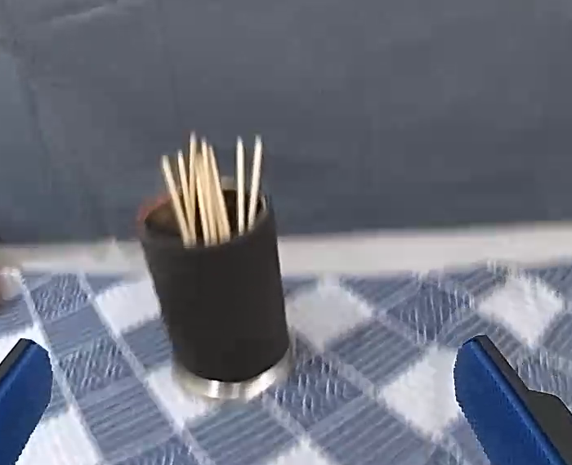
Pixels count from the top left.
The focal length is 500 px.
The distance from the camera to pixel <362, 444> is 36.7 centimeters.
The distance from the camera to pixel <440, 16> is 44.6 centimeters.
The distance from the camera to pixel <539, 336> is 43.1 centimeters.
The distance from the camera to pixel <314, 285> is 54.4 centimeters.
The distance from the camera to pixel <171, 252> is 34.7 centimeters.
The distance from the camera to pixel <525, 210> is 55.3 centimeters.
